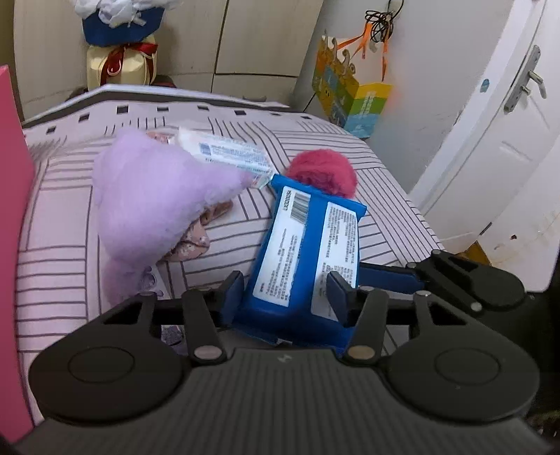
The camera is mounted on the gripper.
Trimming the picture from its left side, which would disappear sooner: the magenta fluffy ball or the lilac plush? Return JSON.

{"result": "the lilac plush"}

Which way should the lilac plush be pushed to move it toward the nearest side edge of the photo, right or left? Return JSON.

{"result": "left"}

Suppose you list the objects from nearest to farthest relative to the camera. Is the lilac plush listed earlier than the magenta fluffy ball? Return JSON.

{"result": "yes"}

